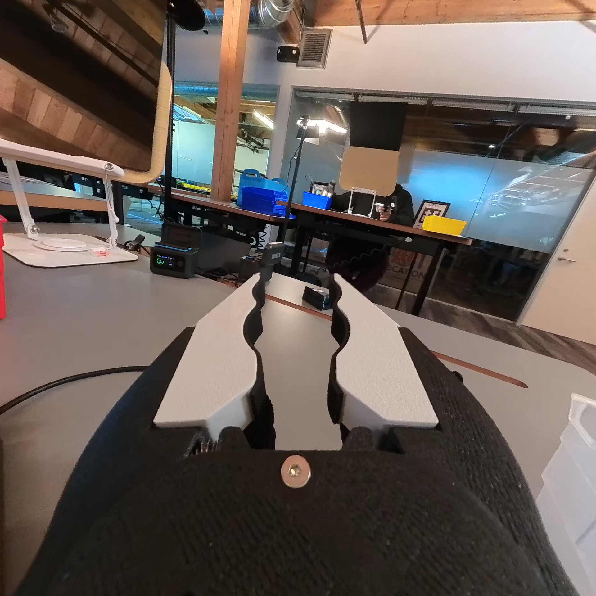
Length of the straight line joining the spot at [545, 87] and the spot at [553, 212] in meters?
The Euclidean distance from the spot at [545, 87] to the spot at [553, 212] measures 1.31 metres.
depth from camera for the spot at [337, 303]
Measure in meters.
The camera sees the spot at [337, 303] at a depth of 0.11 metres.
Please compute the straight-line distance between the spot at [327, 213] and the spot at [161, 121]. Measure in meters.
The distance from the spot at [327, 213] to the spot at [161, 121] is 1.24 metres.
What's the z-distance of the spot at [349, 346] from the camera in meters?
The spot at [349, 346] has a depth from the camera of 0.09 metres.
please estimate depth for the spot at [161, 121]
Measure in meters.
The camera's distance to the spot at [161, 121] comes out to 0.46 metres.
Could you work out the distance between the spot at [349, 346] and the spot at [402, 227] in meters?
A string stretched from the spot at [349, 346] to the spot at [402, 227] would measure 1.58 metres.
